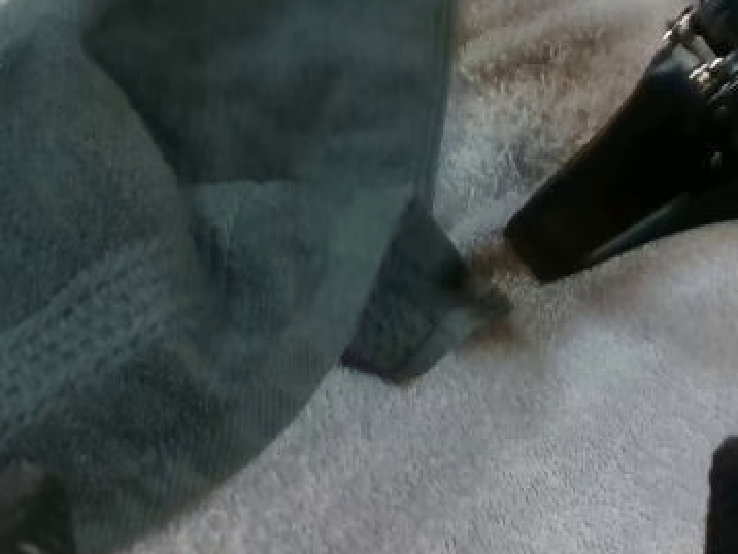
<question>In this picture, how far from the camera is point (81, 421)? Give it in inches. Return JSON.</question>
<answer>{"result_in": 13.9}</answer>
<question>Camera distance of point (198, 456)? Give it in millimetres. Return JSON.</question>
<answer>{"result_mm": 369}</answer>
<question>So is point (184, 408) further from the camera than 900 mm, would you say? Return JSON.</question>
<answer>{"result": false}</answer>
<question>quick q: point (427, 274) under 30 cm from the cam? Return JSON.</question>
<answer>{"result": false}</answer>
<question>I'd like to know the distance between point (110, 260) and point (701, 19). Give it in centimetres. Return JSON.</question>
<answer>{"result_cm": 18.5}</answer>
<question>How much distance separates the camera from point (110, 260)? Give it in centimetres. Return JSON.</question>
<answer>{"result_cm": 36.8}</answer>
